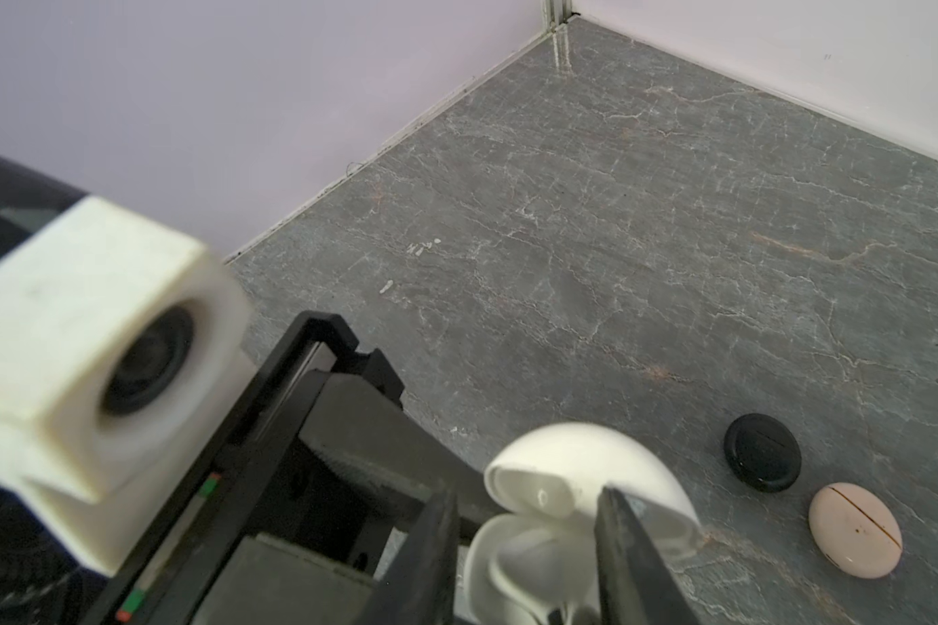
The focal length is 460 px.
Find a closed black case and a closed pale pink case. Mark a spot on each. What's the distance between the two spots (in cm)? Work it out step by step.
Closed black case: pixel (763, 452), depth: about 31.9 cm
Closed pale pink case: pixel (854, 529), depth: about 28.6 cm
Gap in the image plane: about 5.1 cm
Depth gap = 31.9 - 28.6 = 3.3 cm
Distance = sqrt(gap in the image plane^2 + depth gap^2) = sqrt(5.1^2 + 3.3^2) = 6.1 cm
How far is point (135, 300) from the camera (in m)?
0.065
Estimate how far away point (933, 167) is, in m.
0.459
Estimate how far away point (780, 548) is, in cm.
30.3
